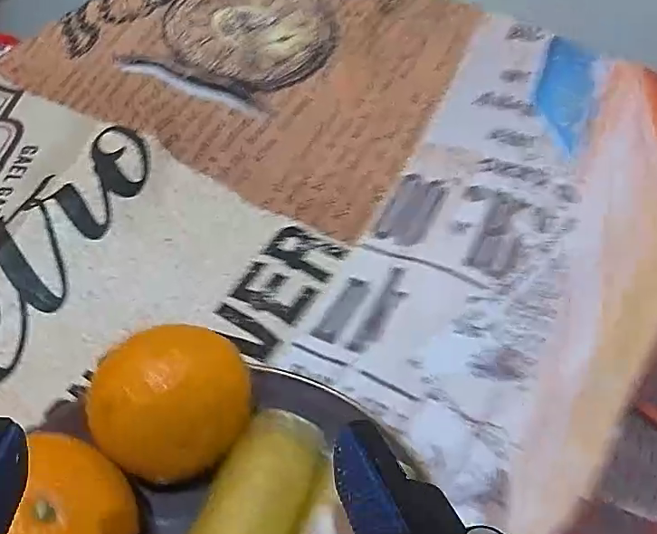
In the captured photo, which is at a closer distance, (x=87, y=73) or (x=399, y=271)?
(x=399, y=271)

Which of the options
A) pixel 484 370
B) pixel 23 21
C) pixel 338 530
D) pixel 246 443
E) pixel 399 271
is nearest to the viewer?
pixel 338 530

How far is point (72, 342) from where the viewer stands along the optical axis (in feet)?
0.842

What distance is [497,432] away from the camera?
0.239 m

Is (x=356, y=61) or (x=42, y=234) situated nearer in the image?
(x=42, y=234)

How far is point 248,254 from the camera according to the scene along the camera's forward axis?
30.1cm

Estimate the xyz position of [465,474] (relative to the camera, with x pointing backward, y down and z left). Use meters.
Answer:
(-0.226, 0.087, -0.063)

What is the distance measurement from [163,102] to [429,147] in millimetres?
178

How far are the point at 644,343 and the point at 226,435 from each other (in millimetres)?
223

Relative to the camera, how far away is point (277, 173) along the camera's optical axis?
0.338 metres

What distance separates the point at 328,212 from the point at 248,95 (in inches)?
4.39

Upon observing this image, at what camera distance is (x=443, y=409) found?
0.250m

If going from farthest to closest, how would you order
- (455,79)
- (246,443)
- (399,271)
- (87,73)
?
(455,79) > (87,73) > (399,271) > (246,443)

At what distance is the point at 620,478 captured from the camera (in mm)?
227

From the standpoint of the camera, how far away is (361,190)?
1.103 ft

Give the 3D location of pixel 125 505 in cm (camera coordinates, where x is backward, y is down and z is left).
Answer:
(-17.0, 8.2, 6.6)

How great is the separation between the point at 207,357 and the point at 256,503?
0.182 ft

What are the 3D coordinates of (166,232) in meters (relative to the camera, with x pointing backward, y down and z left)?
(-0.305, -0.020, 0.091)

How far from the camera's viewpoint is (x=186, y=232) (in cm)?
30.7

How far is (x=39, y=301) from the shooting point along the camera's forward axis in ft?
0.874

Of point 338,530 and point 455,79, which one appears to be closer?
point 338,530

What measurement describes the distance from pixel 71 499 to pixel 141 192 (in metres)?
0.203

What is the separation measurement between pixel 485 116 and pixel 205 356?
10.76 inches
